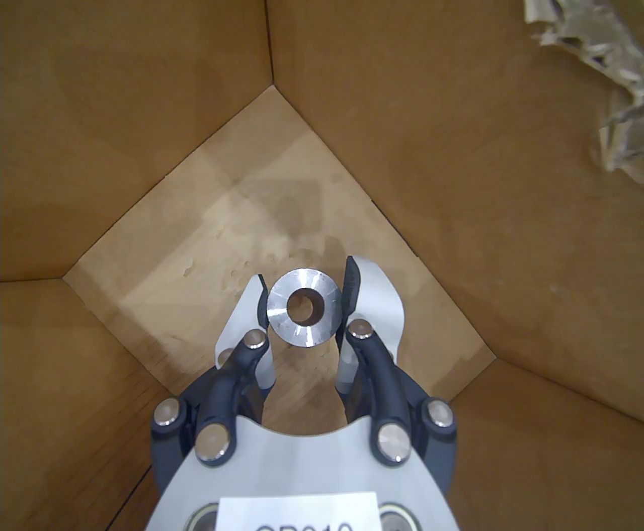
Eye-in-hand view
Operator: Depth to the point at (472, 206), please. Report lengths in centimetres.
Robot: 10.8 centimetres
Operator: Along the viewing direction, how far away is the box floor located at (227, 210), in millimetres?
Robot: 182 millimetres
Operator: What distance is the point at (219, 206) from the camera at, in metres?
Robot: 0.181 metres
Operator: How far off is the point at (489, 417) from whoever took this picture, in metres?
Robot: 0.179 metres
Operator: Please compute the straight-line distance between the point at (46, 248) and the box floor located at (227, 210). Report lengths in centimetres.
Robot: 10.9 centimetres
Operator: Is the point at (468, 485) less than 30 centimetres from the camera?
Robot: yes
